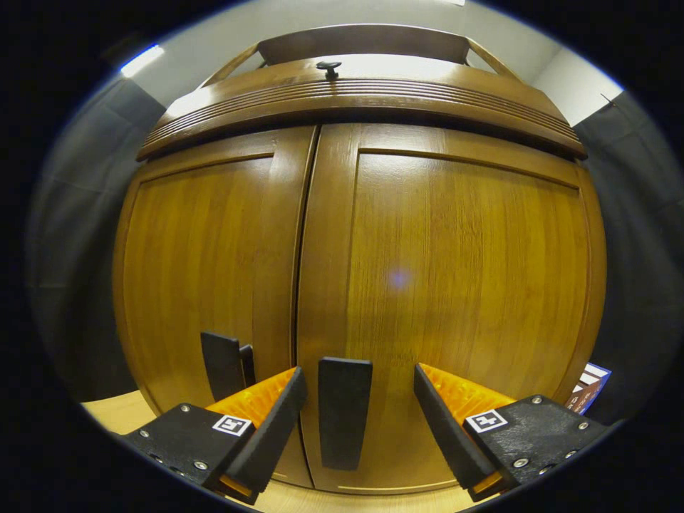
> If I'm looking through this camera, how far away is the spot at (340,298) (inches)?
Roughly 6.0 in from the viewpoint.
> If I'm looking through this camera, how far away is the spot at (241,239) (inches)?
Roughly 7.0 in from the viewpoint.
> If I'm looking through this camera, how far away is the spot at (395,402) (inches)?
Roughly 5.3 in from the viewpoint.
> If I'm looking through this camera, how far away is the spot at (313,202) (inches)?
Roughly 6.5 in from the viewpoint.
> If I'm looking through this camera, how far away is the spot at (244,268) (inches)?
Roughly 6.8 in from the viewpoint.
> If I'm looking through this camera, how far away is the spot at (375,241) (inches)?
Roughly 6.1 in from the viewpoint.
